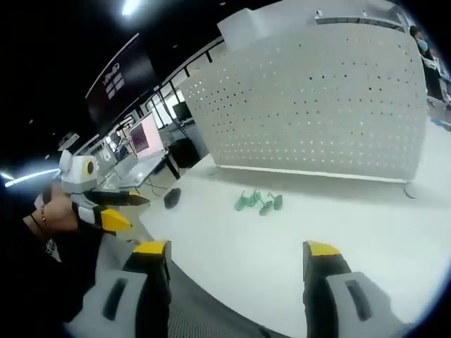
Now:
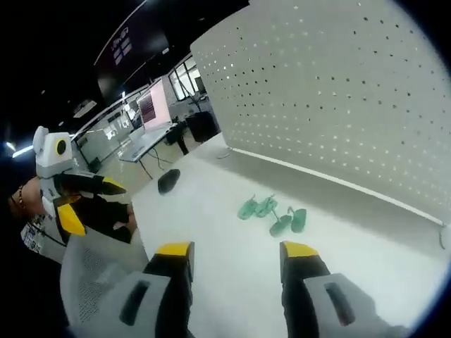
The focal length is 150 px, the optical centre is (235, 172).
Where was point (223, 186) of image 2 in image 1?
[219, 193]
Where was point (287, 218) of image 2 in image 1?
[270, 202]
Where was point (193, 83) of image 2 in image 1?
[170, 111]
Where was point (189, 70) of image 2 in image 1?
[165, 97]
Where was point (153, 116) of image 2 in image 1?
[146, 146]
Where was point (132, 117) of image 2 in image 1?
[114, 150]
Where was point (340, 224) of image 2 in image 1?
[309, 198]
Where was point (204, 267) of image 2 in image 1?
[217, 248]
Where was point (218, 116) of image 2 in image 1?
[206, 140]
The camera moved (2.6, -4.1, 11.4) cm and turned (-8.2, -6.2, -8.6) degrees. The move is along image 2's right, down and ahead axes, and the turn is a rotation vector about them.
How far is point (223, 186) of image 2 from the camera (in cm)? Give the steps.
Match in image 1: (219, 193)
Lens distortion: small
With the camera's turn undone = (219, 193) rotated by (8.2, 6.2, 8.6) degrees = (234, 170)
Disparity in y = 170 - 186 = -16 px
Pixels from centre = 170 - 172 = -2 px
Depth = (focal length * move down - pixels from centre * move ahead) / disparity = (150 * (-4.1) - (-2) * 11.4) / (-16) = (-615 - (-22.8)) / (-16) = -592.2 / (-16) = 37.0 cm
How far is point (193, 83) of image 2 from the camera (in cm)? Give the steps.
Match in image 1: (170, 111)
Lens distortion: too large to triangulate
Depth: about 481.6 cm
